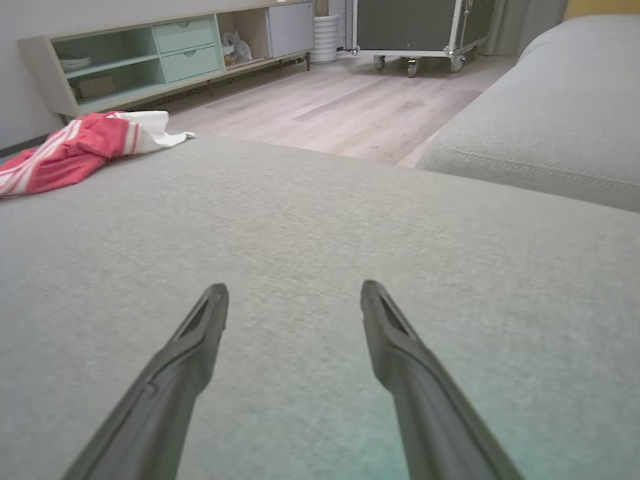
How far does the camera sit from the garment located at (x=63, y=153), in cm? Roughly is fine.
34 cm
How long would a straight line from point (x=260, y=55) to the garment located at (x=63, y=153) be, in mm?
2532 mm
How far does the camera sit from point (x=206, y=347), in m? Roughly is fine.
0.08 m
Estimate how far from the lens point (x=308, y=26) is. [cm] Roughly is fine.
268 cm
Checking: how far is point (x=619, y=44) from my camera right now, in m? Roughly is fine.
0.94 m
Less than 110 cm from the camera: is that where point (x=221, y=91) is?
no
